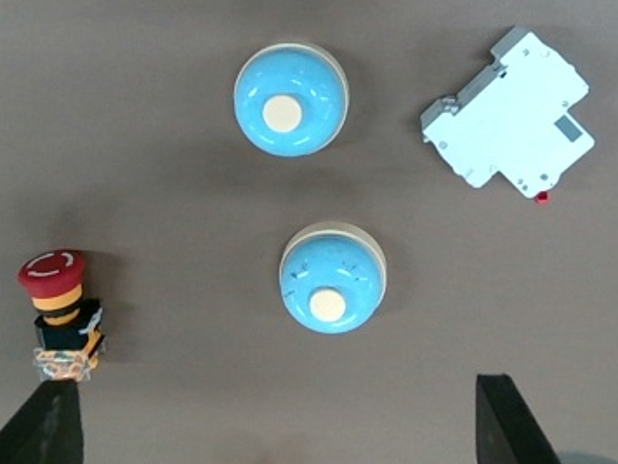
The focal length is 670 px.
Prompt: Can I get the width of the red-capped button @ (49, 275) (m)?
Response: ~0.037 m

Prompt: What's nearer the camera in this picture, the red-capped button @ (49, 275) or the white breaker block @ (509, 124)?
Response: the white breaker block

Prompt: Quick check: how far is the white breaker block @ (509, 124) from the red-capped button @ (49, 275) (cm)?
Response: ~27.8 cm

